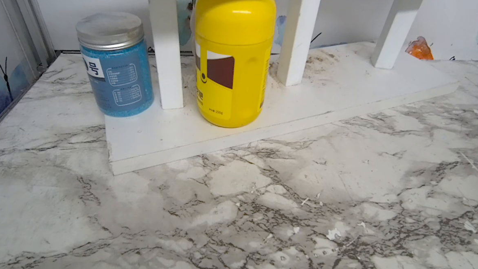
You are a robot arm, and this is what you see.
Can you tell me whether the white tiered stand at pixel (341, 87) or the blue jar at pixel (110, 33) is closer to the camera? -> blue jar
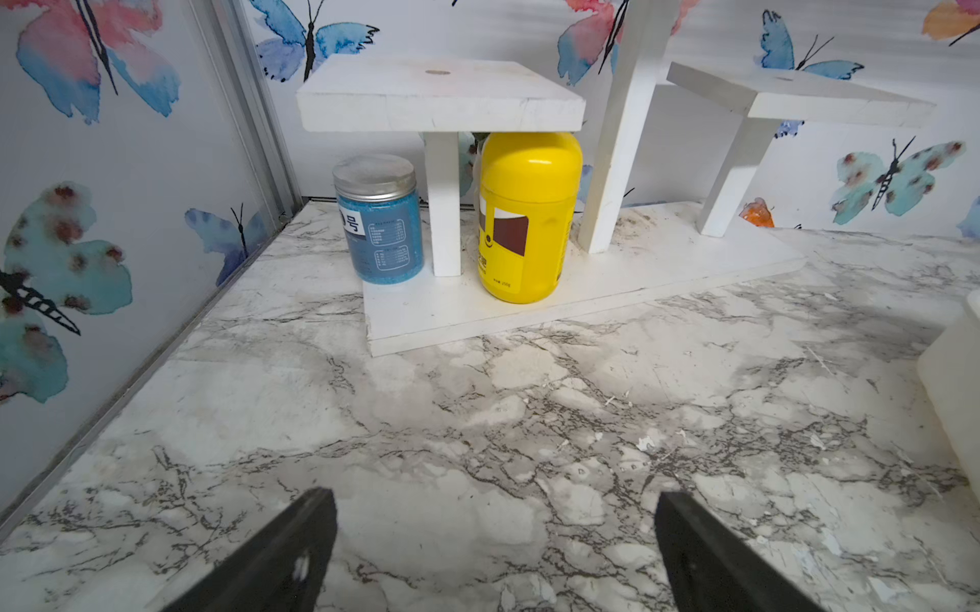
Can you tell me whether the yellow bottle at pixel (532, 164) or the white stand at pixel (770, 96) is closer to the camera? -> yellow bottle
